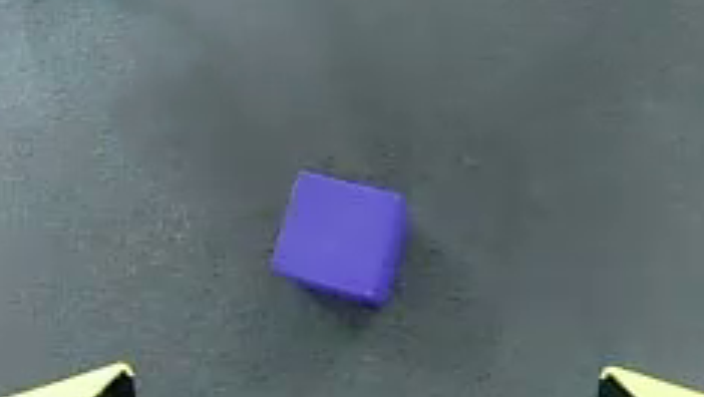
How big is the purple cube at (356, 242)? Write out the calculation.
True span ≈ 3.5 cm
Endpoints: (284, 222), (405, 257)
Span in the image = √((405 - 284)² + (257 - 222)²) = 126 px
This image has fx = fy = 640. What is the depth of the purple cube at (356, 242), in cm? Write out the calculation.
Depth = focal length · true span / span in the image = 640 · 3.5 / 126 = 17.8 cm
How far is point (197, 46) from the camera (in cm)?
23.5
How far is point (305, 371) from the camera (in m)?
0.189
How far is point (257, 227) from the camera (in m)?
0.207
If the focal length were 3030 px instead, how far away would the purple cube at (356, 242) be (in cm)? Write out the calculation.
Depth = focal length · true span / span in the image = 3030 · 3.5 / 126 = 84.2 cm
